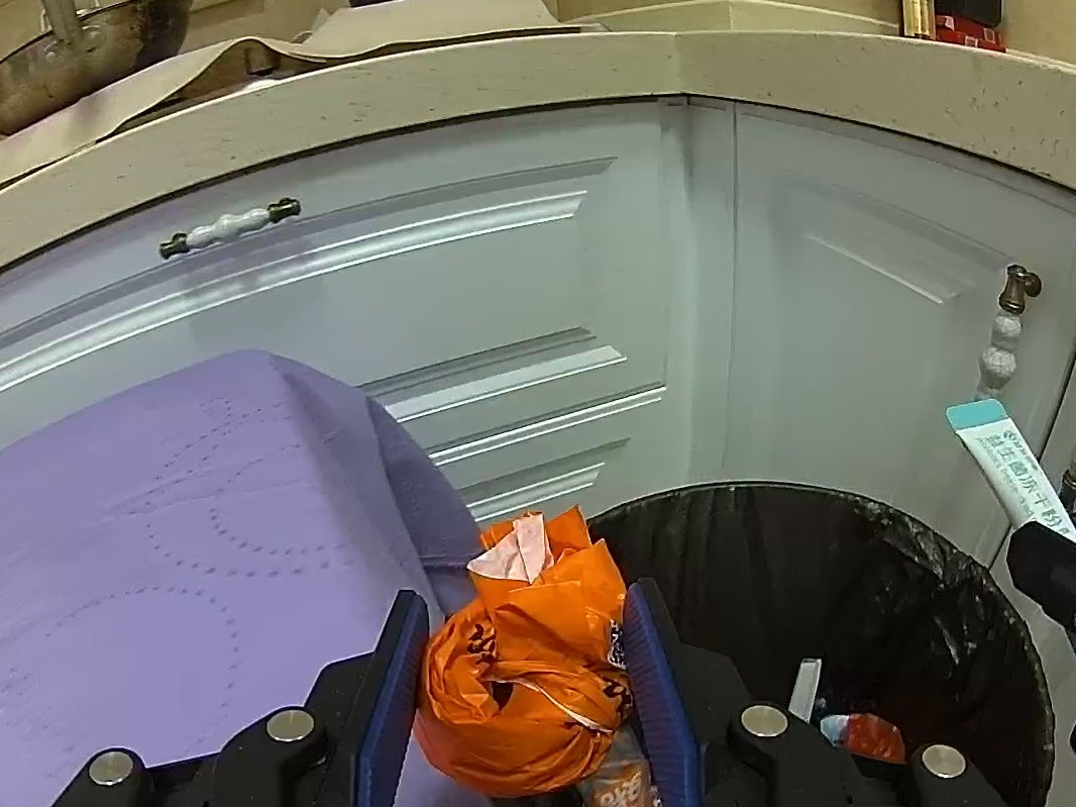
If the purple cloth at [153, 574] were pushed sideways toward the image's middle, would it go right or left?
right
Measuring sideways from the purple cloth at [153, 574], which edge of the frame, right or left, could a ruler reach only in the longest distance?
right
